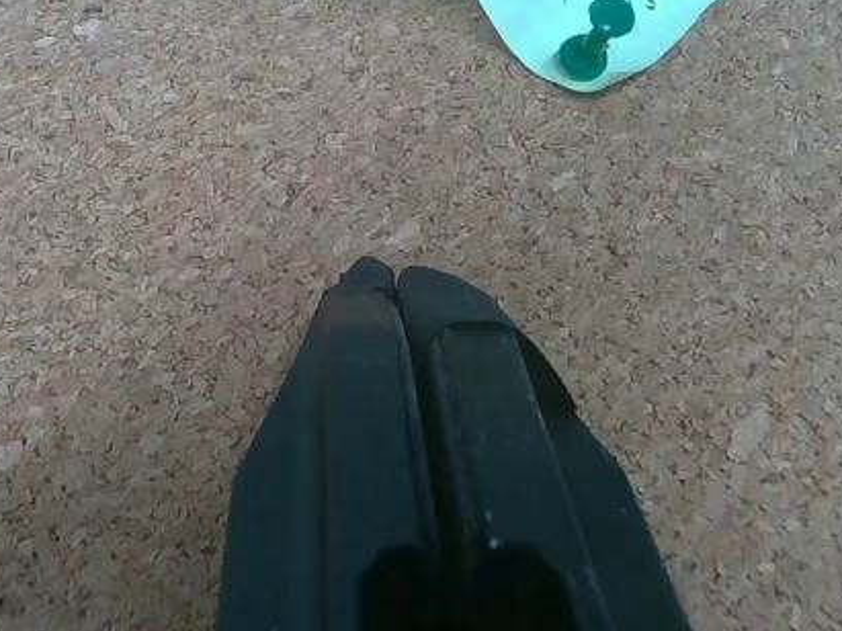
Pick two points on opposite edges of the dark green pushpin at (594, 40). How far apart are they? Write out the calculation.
Actual size ~ 1.4 cm
Edges: (569, 76), (624, 0)
Apparent size = sqrt((624 - 569)**2 + (76 - 0)**2) = 94 px
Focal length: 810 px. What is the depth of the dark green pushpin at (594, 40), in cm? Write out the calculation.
Depth = focal length * actual size / apparent size = 810 * 1.4 / 94 = 12.1 cm
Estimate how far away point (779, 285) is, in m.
0.108
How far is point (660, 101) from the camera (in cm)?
12.5
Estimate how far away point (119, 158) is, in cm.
11.5
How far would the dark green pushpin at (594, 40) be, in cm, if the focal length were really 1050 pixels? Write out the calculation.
Depth = focal length * actual size / apparent size = 1050 * 1.4 / 94 = 15.6 cm
